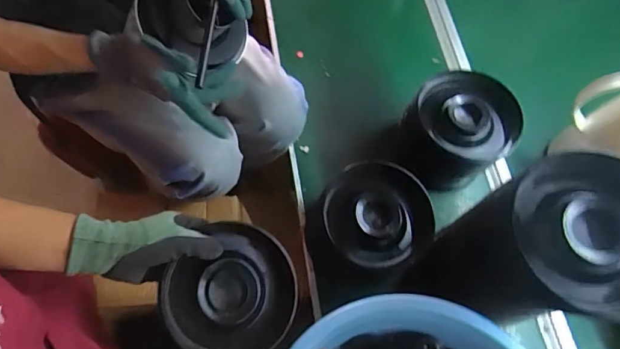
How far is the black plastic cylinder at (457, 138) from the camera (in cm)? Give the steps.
Edge pixels: (499, 81), (414, 176)
True span ≈ 20.5 cm
Span in the image = √((499 - 414)² + (176 - 81)²) = 127 px
Focal length ≈ 430 px
Distance = focal length × true span / span in the image = 430 × 20.5 / 127 = 69.4 cm
